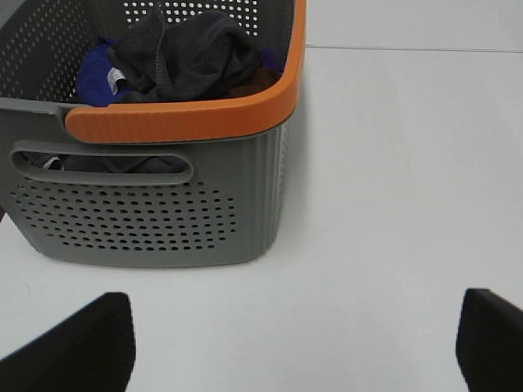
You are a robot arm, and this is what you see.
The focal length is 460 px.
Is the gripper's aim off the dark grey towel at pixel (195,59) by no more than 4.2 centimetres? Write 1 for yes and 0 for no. 0
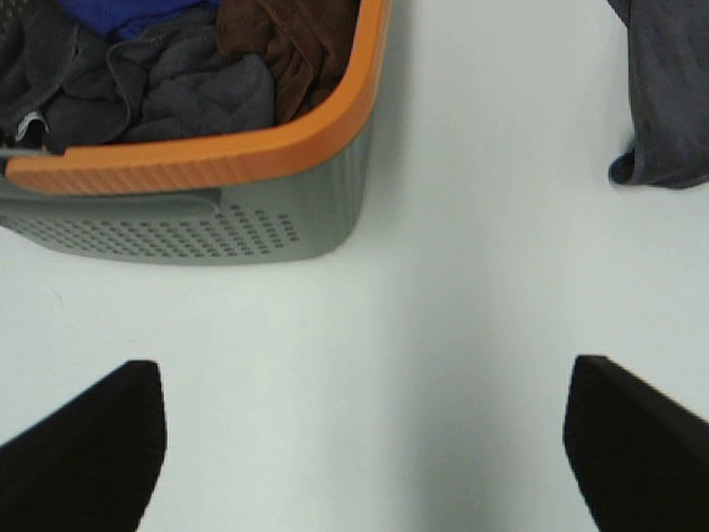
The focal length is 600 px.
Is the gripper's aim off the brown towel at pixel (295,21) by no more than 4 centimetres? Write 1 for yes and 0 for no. 0
